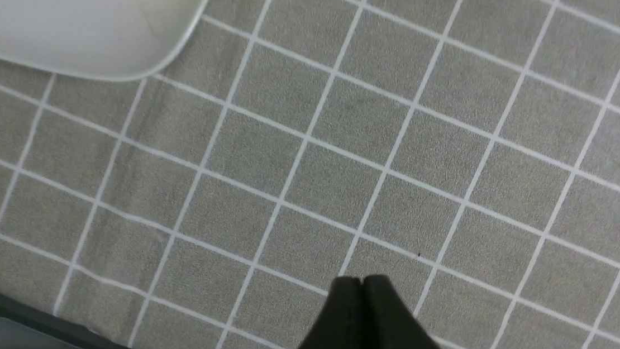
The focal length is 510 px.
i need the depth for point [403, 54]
Close to 283 mm.

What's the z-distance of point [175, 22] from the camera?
Roughly 276 mm.

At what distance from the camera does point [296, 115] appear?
Around 289 mm.

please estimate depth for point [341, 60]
It's 285 mm away.

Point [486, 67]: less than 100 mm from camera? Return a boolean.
false

